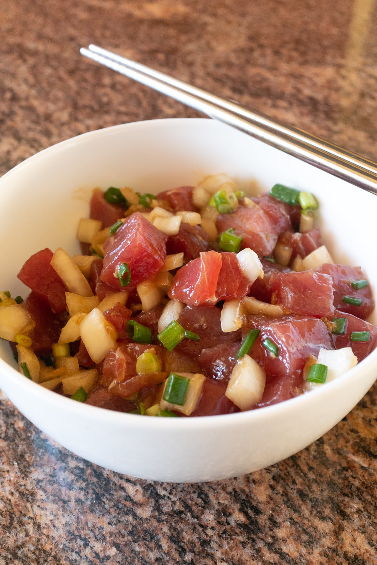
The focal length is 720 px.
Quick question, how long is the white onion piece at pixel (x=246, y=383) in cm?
Roughly 1.8 cm
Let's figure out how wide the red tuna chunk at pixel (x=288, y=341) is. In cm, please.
Roughly 2.7 cm
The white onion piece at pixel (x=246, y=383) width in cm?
Roughly 1.2 cm
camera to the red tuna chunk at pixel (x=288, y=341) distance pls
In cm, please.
Roughly 24.2 cm
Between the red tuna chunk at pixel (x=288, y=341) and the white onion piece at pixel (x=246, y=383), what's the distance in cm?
Roughly 2.1 cm
